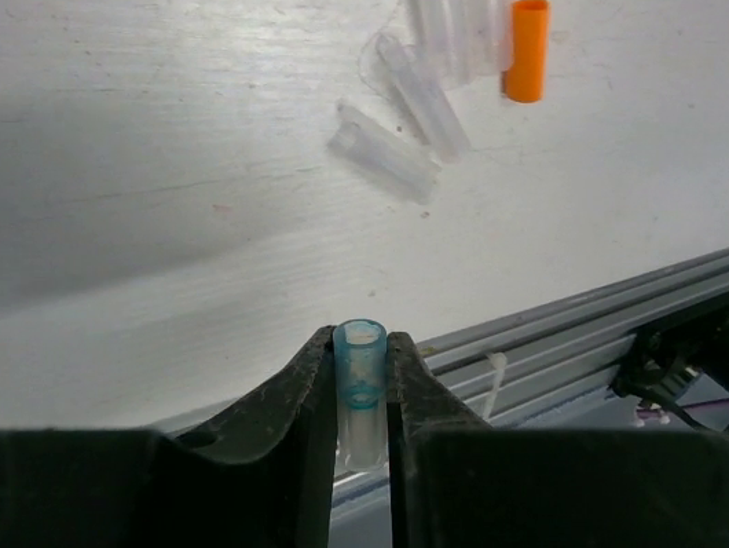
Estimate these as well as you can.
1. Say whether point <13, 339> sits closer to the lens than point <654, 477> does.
Nope
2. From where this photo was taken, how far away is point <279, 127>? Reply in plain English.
It's 6.1 inches away.
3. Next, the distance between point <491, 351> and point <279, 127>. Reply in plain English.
Around 7.1 inches.
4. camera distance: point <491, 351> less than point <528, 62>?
Nope
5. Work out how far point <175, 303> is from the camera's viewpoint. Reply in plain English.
It's about 6.8 inches away.
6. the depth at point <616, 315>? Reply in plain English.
About 13.1 inches from the camera.
